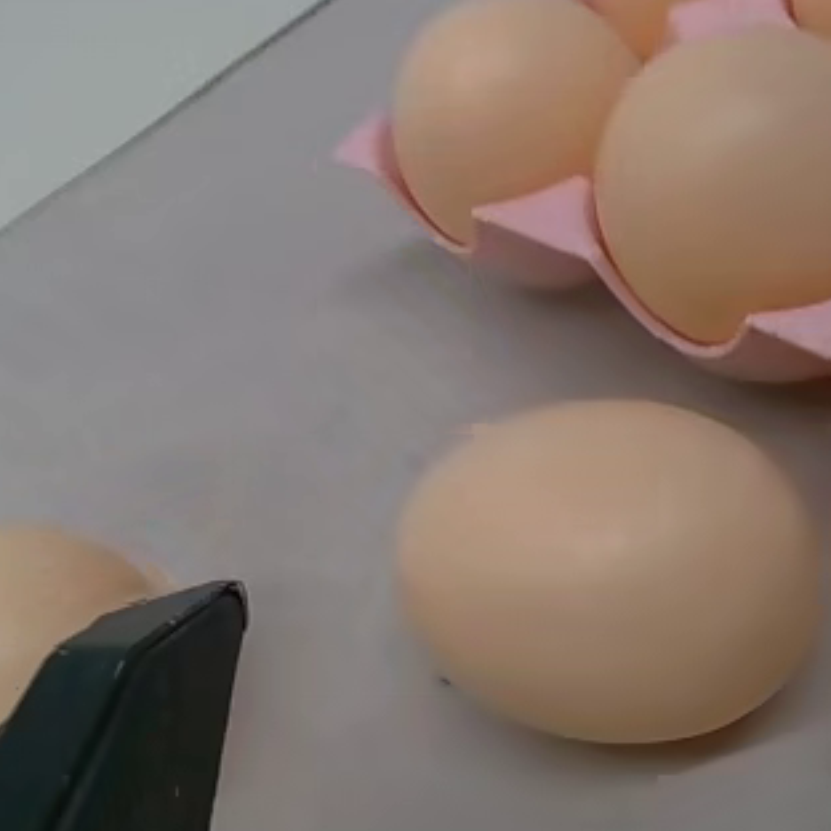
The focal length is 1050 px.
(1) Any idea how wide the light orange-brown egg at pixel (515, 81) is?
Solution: about 0.035 m
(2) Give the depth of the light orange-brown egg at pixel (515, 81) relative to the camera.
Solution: about 0.139 m
